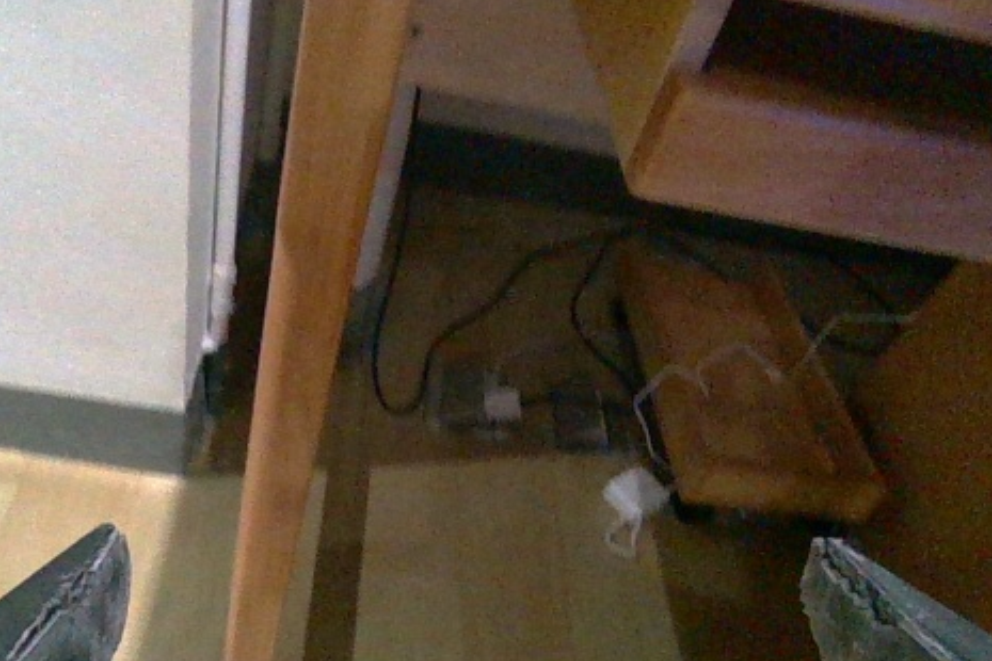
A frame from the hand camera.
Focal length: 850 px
1. The distance from the gripper fingertips to the desk leg near (316, 288) is what (centimetres)?
31.3 centimeters
